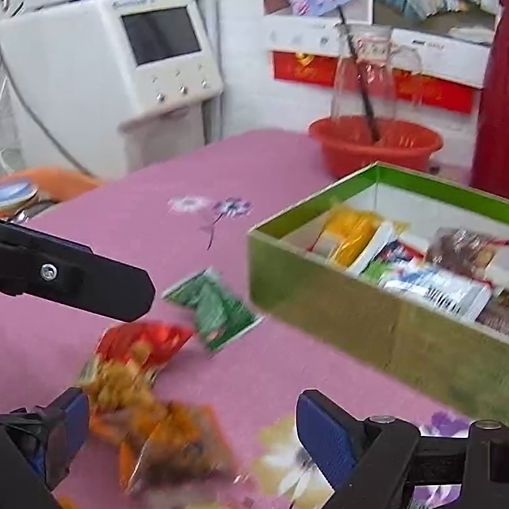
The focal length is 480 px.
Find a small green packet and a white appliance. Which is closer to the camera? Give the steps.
Small green packet: pixel (223, 316), depth ≈ 35.2 cm
White appliance: pixel (112, 83), depth ≈ 74.3 cm
Compare the depths: 35.2 < 74.3
Closer to the camera: small green packet
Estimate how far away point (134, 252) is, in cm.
48.8
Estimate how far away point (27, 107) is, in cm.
95.0
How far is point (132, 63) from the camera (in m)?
0.722
